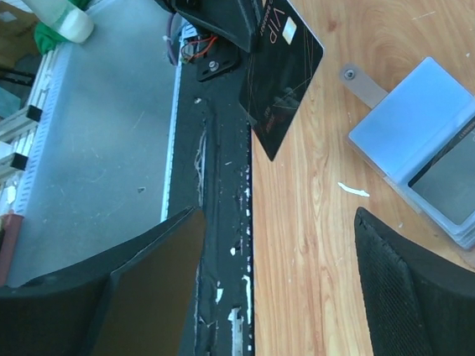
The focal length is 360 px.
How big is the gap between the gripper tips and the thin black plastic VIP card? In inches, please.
3.2 inches
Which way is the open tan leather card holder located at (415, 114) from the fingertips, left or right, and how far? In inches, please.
4.4 inches right
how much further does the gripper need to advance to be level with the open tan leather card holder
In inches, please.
5.9 inches
